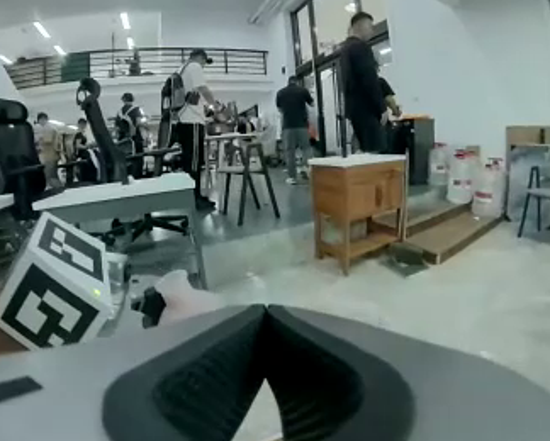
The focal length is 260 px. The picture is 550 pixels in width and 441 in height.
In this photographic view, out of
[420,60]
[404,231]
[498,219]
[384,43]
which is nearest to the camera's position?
[404,231]

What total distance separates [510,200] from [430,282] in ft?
5.522

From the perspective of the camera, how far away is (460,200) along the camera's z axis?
232.4 cm

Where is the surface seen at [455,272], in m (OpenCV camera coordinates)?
(1.203, 0.378, 1.528)

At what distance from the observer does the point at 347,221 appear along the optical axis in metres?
1.583

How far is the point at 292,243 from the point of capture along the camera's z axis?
1.886 meters

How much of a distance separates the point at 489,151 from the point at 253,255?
10.147 feet

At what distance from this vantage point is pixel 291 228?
1.859 m

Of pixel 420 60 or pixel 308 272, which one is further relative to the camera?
pixel 420 60

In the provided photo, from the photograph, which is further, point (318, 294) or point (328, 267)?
point (328, 267)

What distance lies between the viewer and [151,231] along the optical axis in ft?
5.504

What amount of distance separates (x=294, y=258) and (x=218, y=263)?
0.575m

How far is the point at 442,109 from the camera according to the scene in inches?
117.25

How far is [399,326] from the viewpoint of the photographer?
1.164 metres

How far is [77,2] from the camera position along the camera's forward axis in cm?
382.0

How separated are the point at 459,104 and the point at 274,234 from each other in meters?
3.054

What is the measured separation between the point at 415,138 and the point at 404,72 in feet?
4.731

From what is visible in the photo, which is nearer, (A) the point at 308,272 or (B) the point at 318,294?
(B) the point at 318,294

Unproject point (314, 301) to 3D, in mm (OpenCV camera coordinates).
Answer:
(225, 462, 1447)

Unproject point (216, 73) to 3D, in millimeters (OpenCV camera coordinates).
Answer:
(-1520, -3741, 5805)

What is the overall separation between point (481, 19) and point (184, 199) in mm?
3818

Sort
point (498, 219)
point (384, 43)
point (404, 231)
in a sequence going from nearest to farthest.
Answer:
point (404, 231), point (498, 219), point (384, 43)

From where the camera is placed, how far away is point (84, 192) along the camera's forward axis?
107.6 cm
